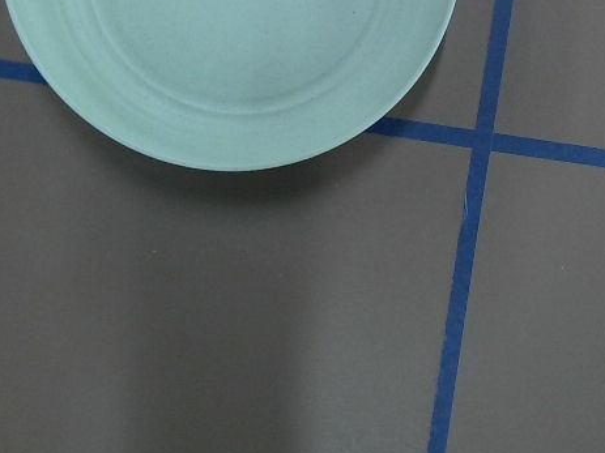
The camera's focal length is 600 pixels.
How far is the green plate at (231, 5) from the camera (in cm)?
29.7
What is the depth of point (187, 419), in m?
0.332
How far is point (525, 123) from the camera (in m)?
0.337
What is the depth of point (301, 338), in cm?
33.4
